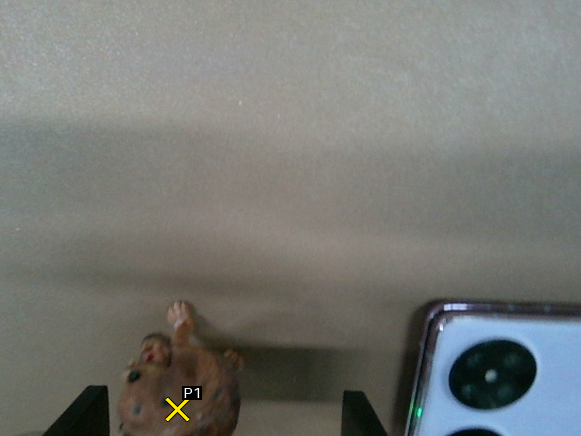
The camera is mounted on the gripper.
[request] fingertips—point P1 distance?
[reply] Roughly 5.0 cm.
